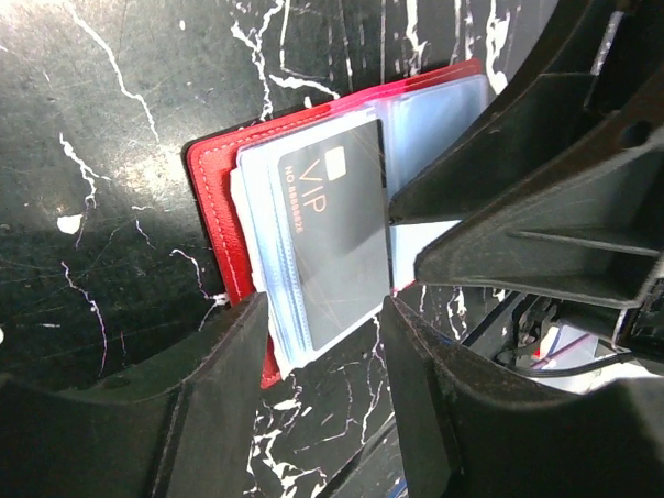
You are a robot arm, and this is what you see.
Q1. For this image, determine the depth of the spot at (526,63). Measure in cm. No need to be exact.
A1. It's about 18 centimetres away.

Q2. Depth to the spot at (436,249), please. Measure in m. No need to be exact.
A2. 0.15 metres from the camera.

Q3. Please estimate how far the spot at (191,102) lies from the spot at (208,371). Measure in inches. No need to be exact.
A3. The distance is about 3 inches.

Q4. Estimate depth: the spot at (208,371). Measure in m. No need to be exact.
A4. Roughly 0.08 metres.

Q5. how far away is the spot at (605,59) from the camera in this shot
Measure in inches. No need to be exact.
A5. Approximately 7 inches.

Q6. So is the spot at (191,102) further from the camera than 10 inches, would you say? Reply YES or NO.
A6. NO

